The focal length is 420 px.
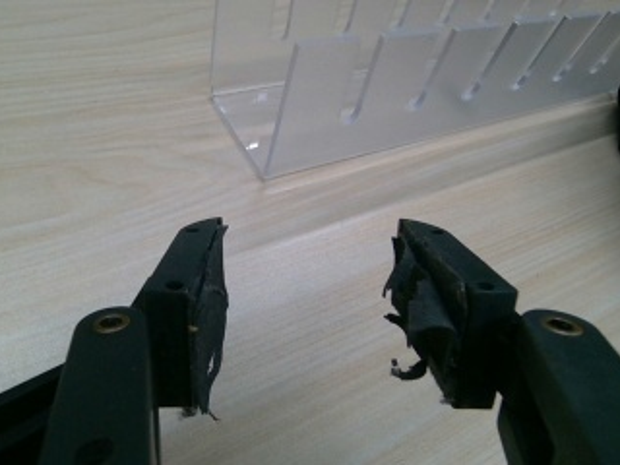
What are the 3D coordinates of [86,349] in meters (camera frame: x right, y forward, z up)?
(-0.033, 0.060, -0.017)

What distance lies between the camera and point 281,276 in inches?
6.74

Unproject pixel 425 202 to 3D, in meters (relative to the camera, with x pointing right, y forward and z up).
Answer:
(0.058, 0.218, 0.015)

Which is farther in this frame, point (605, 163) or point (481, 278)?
point (605, 163)

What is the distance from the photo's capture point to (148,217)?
0.17 meters

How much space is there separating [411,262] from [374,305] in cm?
7.7

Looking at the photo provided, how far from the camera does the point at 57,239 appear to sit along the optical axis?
15.5 centimetres

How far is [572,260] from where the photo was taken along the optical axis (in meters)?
0.22

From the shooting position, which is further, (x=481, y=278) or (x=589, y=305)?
(x=589, y=305)

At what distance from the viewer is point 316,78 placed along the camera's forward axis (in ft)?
0.53

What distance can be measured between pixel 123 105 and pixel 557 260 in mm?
231

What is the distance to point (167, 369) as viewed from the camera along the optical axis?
2.87 inches

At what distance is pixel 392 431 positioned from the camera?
5.77 inches

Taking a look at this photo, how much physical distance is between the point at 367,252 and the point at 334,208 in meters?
0.03

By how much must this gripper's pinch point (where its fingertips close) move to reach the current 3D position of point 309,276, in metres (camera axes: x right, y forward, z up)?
(-0.001, 0.063, -0.016)

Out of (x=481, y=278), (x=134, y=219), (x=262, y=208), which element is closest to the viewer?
(x=481, y=278)

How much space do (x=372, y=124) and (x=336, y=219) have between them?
51 millimetres

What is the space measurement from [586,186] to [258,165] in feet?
0.65

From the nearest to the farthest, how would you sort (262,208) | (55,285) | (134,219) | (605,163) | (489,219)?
(55,285)
(134,219)
(262,208)
(489,219)
(605,163)

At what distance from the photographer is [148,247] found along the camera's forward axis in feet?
0.54

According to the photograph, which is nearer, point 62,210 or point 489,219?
point 62,210

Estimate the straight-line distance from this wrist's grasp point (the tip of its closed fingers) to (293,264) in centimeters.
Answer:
6.6

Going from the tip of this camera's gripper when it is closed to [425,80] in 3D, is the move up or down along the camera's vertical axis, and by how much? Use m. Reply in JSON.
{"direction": "up", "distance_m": 0.072}

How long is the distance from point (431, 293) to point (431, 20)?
22.4 cm

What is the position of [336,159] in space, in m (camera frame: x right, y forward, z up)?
(0.013, 0.217, 0.037)

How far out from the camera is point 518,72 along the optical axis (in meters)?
0.23

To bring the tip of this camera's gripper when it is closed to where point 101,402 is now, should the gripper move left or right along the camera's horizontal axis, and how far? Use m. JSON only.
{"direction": "left", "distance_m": 0.027}
